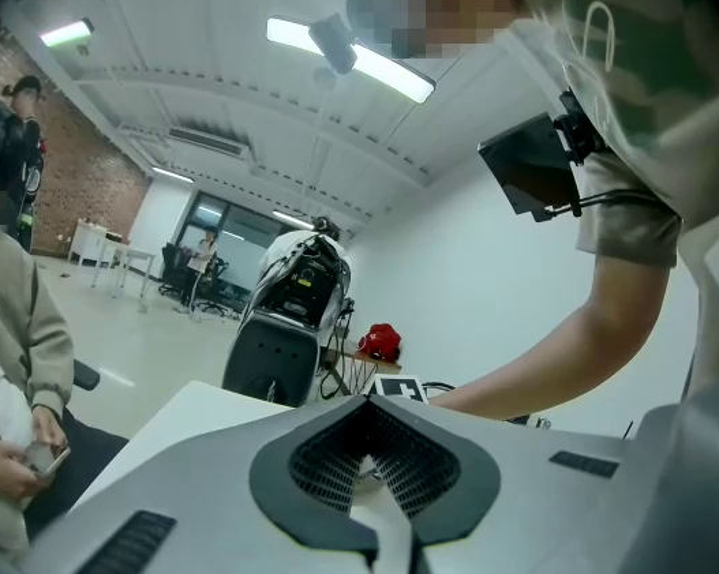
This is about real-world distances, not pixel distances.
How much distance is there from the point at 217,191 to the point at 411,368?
4185mm

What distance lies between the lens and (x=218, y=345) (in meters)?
2.189

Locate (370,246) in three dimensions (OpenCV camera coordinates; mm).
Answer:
(160, -607, 3019)

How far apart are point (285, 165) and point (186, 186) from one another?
2.244 metres

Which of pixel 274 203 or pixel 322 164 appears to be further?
pixel 274 203

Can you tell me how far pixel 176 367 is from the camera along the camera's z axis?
144.2 centimetres

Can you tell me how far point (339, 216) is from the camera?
343.0 cm

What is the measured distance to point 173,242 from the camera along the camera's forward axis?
118.65 inches

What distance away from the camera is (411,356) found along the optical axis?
1.495 m

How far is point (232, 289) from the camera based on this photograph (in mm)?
3436

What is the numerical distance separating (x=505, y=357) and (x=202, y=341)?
9.647 feet

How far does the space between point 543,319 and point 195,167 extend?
4.526 metres

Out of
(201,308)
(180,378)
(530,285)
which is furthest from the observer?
(201,308)

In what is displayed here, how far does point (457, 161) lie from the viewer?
1.760 m

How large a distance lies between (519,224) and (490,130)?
962 millimetres

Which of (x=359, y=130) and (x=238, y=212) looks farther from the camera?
(x=238, y=212)

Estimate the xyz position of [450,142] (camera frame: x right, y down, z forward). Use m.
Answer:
(0.821, -1.325, 1.578)

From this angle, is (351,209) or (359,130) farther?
(351,209)

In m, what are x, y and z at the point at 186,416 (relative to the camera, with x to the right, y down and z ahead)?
(-0.326, 0.239, 0.280)

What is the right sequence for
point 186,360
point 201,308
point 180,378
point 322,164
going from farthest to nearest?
point 201,308 > point 322,164 > point 186,360 > point 180,378

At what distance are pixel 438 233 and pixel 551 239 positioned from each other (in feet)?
3.135

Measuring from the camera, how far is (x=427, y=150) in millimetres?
1777

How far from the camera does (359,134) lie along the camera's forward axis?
181.2 centimetres
